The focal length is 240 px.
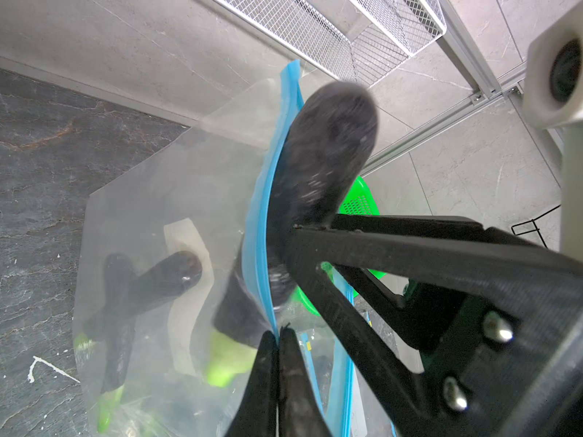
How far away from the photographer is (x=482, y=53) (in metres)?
0.528

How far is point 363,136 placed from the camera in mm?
101

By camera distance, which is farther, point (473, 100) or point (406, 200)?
point (406, 200)

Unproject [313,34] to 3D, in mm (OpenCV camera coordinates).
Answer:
(30, -250, 346)

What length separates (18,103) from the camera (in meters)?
0.329

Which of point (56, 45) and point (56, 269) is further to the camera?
point (56, 45)

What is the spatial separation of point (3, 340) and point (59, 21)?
0.400 metres

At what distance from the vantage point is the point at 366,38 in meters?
0.407

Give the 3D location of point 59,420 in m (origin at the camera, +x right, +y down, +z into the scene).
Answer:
(-0.264, 0.215, 0.271)

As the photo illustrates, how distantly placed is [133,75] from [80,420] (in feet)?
1.587

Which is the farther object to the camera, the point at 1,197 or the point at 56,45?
the point at 56,45

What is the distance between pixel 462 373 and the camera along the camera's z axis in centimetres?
7.1

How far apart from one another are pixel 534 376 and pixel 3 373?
0.436m

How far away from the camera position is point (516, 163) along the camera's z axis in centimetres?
61.2

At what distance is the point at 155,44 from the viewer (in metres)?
0.379

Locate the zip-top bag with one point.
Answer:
(157, 227)

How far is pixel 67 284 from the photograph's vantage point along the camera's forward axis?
0.308 meters
